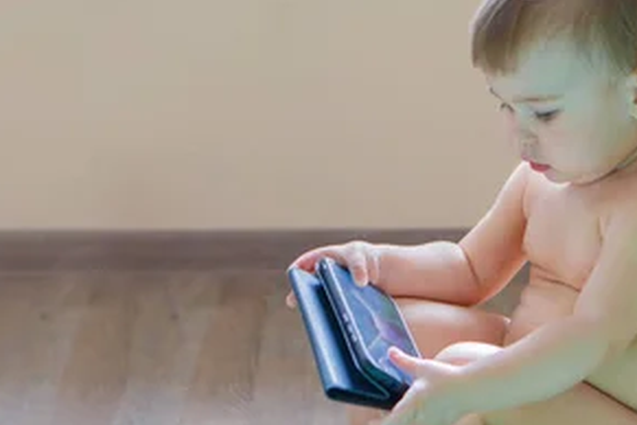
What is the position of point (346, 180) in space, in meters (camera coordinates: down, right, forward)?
(-0.04, 0.04, 2.07)

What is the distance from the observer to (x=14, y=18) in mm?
2027

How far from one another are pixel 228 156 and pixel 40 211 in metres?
0.27

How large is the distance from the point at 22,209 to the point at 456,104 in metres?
0.60

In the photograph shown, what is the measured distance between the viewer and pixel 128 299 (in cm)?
200

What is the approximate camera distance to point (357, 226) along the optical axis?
2082mm

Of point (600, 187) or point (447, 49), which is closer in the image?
point (600, 187)

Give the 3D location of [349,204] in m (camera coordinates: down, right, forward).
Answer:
(-0.01, 0.04, 2.08)

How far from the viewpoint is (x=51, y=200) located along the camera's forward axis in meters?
2.09

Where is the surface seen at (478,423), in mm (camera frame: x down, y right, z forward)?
(167, 127, 1224)

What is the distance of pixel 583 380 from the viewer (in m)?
1.23

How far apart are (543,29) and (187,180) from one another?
0.98 metres

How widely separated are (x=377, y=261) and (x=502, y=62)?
0.86 ft

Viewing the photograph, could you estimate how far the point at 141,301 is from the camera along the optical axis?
1992 millimetres

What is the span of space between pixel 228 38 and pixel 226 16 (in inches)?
1.1

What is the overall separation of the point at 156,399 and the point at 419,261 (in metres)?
0.43

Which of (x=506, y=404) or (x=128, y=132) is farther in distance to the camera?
(x=128, y=132)

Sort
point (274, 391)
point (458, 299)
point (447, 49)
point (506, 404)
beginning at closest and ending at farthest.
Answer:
point (506, 404)
point (458, 299)
point (274, 391)
point (447, 49)

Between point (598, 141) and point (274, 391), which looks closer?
point (598, 141)

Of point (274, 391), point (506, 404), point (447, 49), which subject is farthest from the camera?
point (447, 49)

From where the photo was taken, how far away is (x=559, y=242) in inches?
51.4

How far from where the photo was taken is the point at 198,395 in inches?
67.3

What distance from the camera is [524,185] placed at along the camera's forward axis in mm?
1368
